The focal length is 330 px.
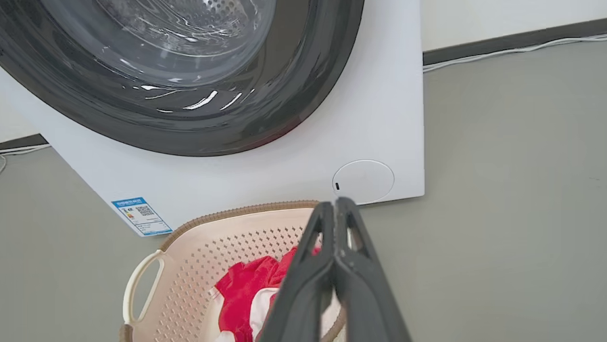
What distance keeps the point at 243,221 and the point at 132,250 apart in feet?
1.148

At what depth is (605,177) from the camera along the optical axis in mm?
520

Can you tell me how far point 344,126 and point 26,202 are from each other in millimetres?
1005

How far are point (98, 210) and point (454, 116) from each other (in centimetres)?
90.0

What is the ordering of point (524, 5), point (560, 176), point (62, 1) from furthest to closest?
point (524, 5) → point (560, 176) → point (62, 1)

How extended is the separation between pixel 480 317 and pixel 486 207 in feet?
0.620

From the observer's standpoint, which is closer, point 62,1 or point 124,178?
point 62,1

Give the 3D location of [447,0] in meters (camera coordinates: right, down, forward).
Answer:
(0.333, -0.392, 0.714)

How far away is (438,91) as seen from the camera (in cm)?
79.2

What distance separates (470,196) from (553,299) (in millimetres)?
203

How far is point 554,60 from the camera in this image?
0.747 m

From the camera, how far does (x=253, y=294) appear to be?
553mm

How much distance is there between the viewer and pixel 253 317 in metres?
0.452

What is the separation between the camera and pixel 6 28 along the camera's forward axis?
1.322 feet

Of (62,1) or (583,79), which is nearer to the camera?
(62,1)

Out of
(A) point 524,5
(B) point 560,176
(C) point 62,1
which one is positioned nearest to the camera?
(C) point 62,1

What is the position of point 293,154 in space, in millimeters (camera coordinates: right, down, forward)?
(-16, -27, 544)

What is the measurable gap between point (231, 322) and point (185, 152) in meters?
0.275

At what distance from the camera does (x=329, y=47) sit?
1.222ft

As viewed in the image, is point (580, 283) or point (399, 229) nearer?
point (580, 283)

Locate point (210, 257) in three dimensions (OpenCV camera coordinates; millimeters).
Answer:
(-154, 145, 575)

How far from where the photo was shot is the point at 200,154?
511 mm

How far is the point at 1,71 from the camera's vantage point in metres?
0.458
